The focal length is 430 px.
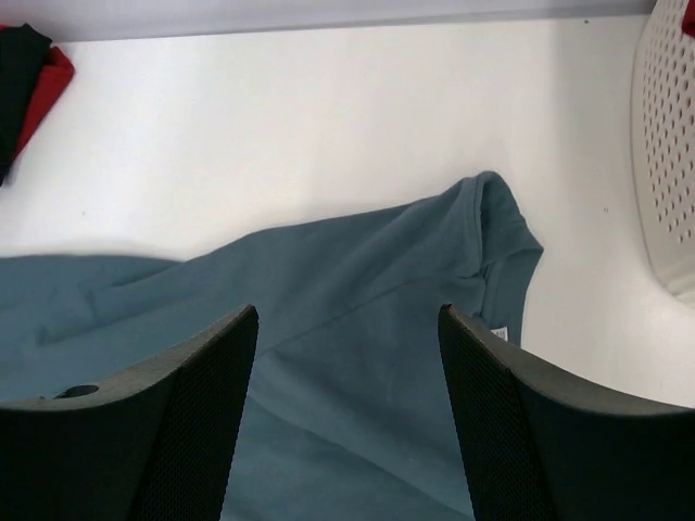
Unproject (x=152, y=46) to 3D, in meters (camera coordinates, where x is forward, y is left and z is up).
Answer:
(0.499, 0.237, 0.258)

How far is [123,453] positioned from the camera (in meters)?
0.063

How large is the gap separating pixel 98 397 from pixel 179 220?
380 millimetres

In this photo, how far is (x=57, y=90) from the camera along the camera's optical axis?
51.5 cm

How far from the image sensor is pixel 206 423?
9.9cm

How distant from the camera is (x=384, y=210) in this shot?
1.177 ft

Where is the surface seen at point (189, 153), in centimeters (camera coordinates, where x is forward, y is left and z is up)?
(44.0, 17.0, 11.5)

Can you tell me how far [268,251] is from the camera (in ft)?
1.197

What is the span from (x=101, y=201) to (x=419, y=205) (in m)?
0.349

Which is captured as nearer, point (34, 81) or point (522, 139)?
point (522, 139)

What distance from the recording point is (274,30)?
0.461 metres

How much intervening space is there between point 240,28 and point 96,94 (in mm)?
196

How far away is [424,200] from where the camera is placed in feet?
1.131

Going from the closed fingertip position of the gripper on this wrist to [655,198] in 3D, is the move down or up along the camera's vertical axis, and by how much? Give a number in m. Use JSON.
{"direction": "up", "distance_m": 0.059}

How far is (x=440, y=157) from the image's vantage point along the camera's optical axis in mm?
361

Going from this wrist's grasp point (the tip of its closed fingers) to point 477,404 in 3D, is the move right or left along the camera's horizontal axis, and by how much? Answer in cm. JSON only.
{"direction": "right", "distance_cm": 3.2}

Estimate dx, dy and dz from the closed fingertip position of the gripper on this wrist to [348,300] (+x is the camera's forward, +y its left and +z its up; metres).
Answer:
(0.186, 0.002, -0.012)

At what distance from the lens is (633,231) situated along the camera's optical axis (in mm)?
304

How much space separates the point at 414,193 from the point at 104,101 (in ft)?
1.296

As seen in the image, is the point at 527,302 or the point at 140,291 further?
the point at 140,291

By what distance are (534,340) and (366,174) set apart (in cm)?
19.3

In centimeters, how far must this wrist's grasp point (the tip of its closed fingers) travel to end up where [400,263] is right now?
18.5

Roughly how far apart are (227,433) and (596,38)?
1.338 ft

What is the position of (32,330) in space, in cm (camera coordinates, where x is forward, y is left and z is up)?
(42.8, 32.7, -6.8)

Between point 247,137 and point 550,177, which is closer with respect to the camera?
point 550,177

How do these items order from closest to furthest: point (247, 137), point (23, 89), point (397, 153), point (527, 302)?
1. point (527, 302)
2. point (397, 153)
3. point (247, 137)
4. point (23, 89)

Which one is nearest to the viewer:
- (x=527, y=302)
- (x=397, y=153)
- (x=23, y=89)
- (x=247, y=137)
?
(x=527, y=302)
